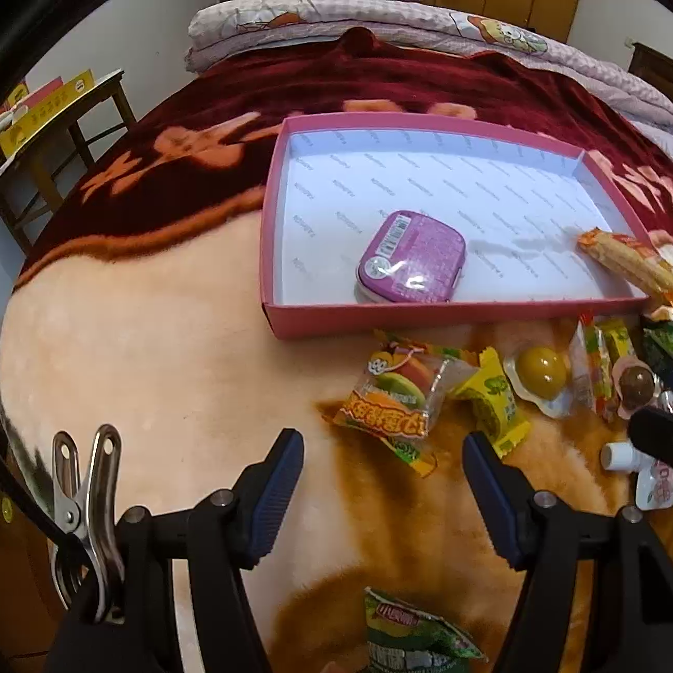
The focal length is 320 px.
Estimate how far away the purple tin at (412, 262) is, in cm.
16.0
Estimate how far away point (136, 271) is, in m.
0.162
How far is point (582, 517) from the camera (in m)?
0.067
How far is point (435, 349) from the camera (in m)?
0.133
